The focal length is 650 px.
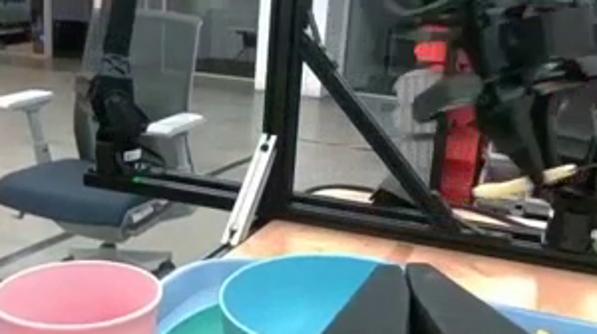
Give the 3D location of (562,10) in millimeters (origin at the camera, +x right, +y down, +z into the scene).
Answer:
(219, -129, 524)

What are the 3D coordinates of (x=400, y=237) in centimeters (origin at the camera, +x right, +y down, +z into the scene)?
(12.1, 8.3, 75.2)

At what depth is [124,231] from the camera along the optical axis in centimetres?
204.1

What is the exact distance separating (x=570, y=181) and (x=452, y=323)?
26.64 inches

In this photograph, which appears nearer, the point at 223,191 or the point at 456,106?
the point at 456,106

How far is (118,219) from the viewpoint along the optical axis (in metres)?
1.933

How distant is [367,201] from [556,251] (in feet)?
0.812

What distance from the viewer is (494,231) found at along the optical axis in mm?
762

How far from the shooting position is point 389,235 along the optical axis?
0.757m

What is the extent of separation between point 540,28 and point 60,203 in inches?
66.87

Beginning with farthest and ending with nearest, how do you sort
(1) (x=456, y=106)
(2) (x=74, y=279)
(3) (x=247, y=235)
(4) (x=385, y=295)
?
(3) (x=247, y=235) > (1) (x=456, y=106) > (2) (x=74, y=279) > (4) (x=385, y=295)

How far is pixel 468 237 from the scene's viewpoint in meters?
0.735

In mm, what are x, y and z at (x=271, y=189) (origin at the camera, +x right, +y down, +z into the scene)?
(-31, 28, 789)

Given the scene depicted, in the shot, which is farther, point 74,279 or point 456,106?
point 456,106

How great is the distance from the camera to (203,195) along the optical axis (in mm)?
848

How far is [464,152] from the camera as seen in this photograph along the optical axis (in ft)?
7.908

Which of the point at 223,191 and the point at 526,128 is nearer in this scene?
the point at 526,128

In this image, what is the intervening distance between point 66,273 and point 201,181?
1.675 feet

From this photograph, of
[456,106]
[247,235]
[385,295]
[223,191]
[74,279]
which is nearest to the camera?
[385,295]

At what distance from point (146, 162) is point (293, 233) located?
27.0 centimetres

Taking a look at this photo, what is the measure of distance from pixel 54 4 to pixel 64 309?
4.862 metres

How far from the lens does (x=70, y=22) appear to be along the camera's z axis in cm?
477.3

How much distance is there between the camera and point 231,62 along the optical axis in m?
4.902
